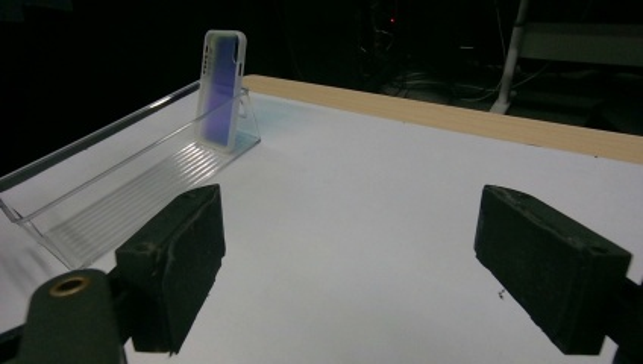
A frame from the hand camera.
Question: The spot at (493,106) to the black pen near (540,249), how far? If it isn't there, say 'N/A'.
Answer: N/A

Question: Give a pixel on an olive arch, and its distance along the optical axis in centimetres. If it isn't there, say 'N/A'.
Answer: N/A

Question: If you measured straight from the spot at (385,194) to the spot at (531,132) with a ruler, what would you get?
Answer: 22.1 cm

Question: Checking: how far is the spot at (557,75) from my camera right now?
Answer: 169.4 cm

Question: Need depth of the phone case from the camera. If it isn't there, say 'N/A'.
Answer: 41.3 cm

